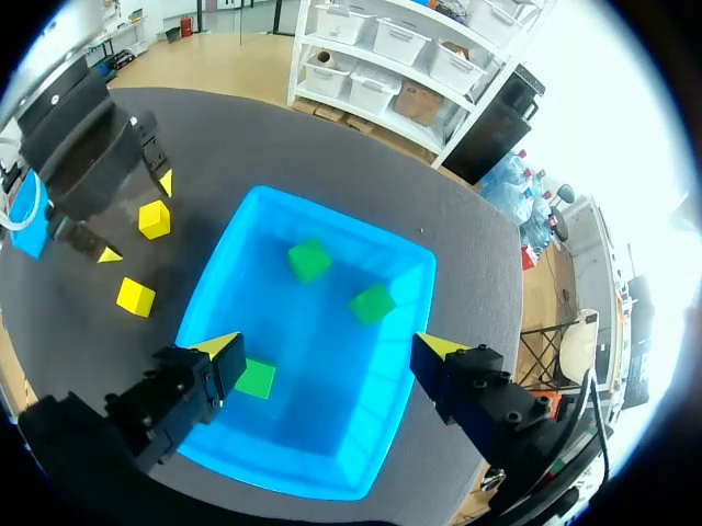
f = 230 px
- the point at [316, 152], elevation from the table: 0.0 centimeters.
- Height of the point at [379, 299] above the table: 3.8 centimeters.
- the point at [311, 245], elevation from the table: 3.6 centimeters.
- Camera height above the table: 22.9 centimeters.
